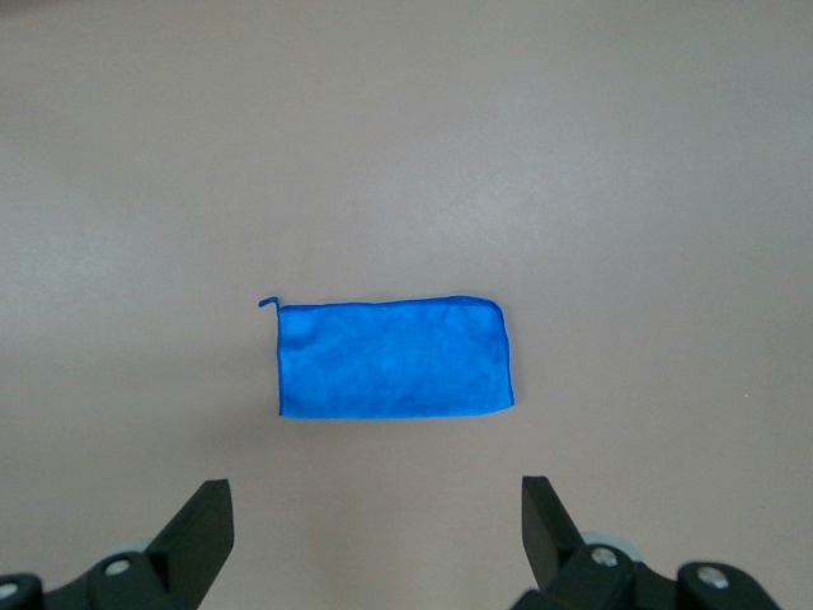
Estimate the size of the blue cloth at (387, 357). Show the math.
True size ≈ 29.0 cm
Edge pixels: (279, 358), (509, 357)
Size in pixels = sqrt((509 - 279)^2 + (358 - 357)^2) = 230 px
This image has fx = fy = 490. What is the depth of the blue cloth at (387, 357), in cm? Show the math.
Depth = focal length * true size / size in pixels = 490 * 29.0 / 230 = 61.8 cm
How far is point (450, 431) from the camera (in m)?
0.629
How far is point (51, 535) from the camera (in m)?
0.651
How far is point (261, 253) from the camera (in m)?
0.618
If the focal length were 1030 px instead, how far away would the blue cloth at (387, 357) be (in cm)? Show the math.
Depth = focal length * true size / size in pixels = 1030 * 29.0 / 230 = 129.9 cm
